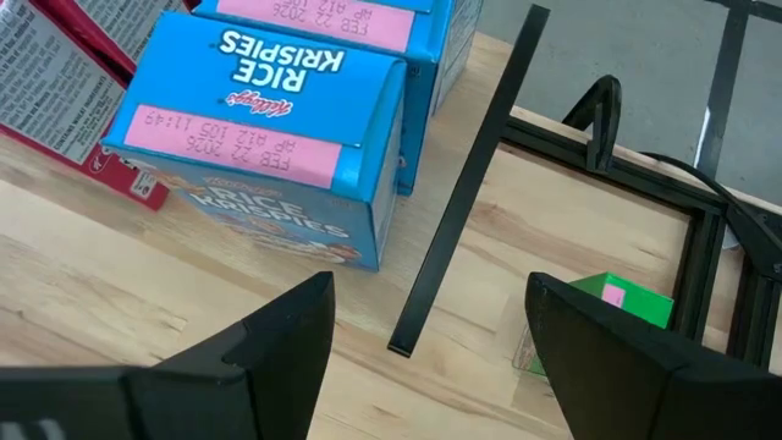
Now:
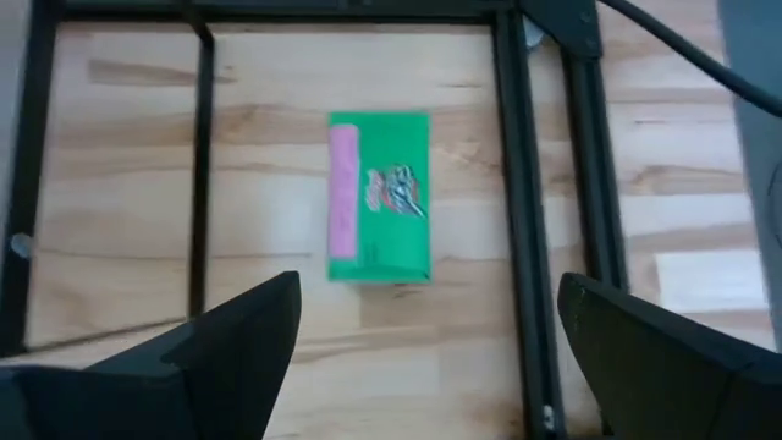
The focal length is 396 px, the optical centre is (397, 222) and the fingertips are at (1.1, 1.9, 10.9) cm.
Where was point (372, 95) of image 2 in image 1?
[578, 233]
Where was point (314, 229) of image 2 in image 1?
[505, 315]
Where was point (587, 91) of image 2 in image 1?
[761, 305]
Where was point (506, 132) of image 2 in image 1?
[679, 307]
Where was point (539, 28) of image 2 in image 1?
[736, 239]
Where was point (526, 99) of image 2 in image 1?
[707, 286]
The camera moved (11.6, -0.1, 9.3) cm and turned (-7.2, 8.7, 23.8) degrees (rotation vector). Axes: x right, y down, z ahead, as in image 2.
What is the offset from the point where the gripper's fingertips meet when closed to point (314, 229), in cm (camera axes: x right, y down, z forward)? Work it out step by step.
In image 1: (505, 315)
Lens distortion: small
With the camera's turn undone = (505, 315) rotated by (7.2, -8.7, -23.8) degrees = (460, 226)
Shift in x = 460 - 314 = 146 px
Pixels from centre = 460 - 397 = 63 px
Depth = (focal length * move right - pixels from centre * move ahead) / shift = (396 * 11.6 - 63 * 9.3) / 146 = (4593.6 - 585.9) / 146 = 4007.7 / 146 = 27.4 cm
Right of the camera = (x - centre x) * depth / focal length = (314 - 397) * 27.4 / 396 = -5.7 cm
Down from the camera = (y - centre y) * depth / focal length = (229 - 222) * 27.4 / 396 = 0.5 cm
Offset = (right, down, depth) - fingertips = (-5.7, 0.5, 27.4) - (1.1, 1.9, 10.9) = (-6.8, -1.4, 16.5) cm
Would closing now pinch that exact spot? no
